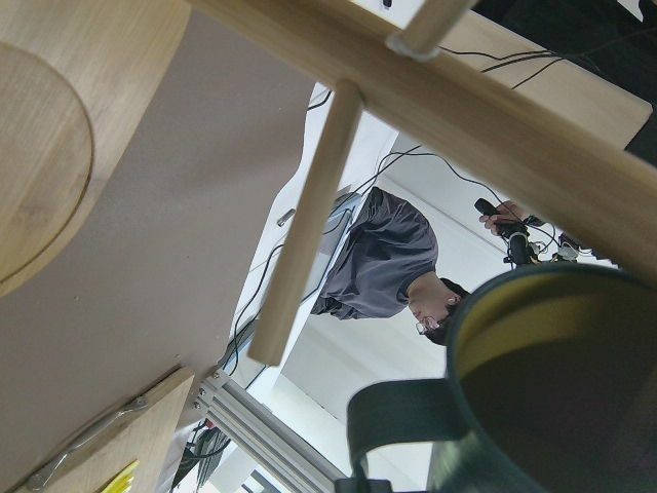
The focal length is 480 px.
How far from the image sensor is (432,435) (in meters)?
0.12

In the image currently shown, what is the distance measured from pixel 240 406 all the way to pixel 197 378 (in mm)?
63

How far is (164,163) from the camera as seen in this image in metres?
0.29

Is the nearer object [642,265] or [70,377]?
[642,265]

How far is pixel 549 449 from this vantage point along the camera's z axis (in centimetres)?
17.2

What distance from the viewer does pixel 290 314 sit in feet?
0.39

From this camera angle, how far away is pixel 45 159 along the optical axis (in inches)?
8.28

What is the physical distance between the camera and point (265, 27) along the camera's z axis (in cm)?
14.0

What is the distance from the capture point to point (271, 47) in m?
0.14

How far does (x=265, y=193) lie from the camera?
0.44 meters

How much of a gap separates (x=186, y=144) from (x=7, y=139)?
118mm

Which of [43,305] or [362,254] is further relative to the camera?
[362,254]

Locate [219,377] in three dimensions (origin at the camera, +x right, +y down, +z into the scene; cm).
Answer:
(-13.9, 16.2, 60.2)

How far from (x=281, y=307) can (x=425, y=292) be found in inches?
64.49

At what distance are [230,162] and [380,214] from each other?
122.3cm

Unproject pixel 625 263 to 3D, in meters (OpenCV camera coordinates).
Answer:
(0.071, 0.003, 0.115)

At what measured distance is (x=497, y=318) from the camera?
154mm

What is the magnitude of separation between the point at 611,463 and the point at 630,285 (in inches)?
2.72

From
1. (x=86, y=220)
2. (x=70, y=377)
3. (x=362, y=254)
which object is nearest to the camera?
(x=86, y=220)

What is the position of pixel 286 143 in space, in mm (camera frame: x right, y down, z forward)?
(-36, -91, 411)

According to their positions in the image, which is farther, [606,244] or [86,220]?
[86,220]

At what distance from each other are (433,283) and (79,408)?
1.46 metres

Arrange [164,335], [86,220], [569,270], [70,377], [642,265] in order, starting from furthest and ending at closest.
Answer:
1. [164,335]
2. [70,377]
3. [86,220]
4. [569,270]
5. [642,265]
